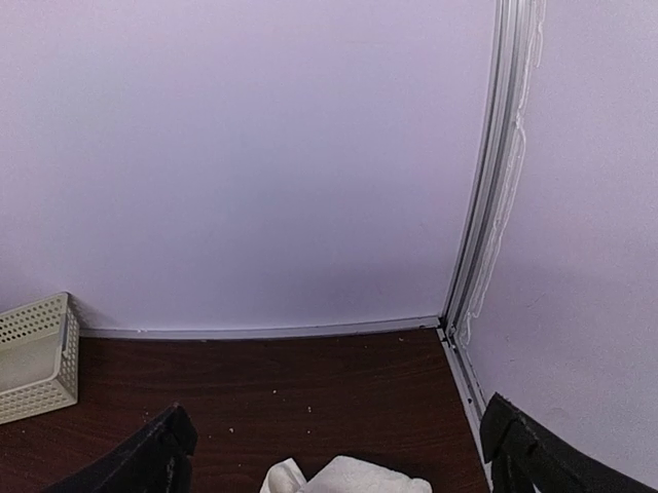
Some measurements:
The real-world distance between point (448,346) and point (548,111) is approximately 387 mm.
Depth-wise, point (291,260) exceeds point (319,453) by 116 mm.
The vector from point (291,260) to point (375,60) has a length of 299 mm.
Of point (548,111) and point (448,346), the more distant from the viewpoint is point (448,346).
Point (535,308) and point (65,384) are 671 mm apart.
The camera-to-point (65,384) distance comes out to 392 mm.
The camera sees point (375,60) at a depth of 359 mm.
